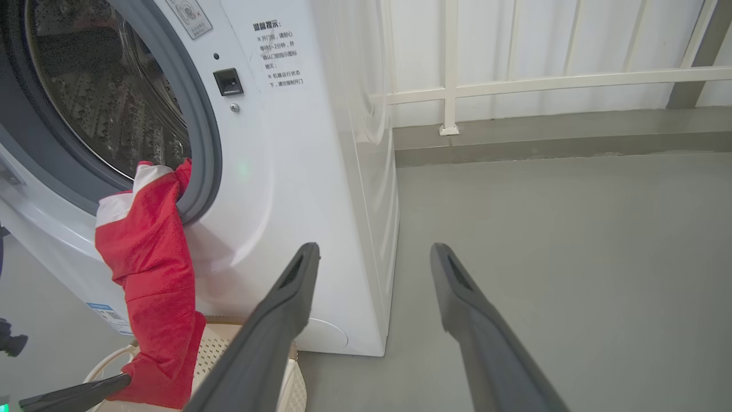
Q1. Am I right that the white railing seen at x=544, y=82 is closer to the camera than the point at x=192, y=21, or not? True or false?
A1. False

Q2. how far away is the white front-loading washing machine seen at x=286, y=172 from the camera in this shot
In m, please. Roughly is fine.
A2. Around 0.28 metres.

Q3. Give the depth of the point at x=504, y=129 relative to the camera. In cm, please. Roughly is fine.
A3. 105 centimetres from the camera.

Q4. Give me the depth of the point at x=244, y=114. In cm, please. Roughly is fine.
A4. Approximately 27 centimetres.

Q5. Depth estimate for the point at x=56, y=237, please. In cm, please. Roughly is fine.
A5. Roughly 41 centimetres from the viewpoint.

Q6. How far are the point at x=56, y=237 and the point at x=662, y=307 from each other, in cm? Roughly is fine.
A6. Looks like 103 centimetres.

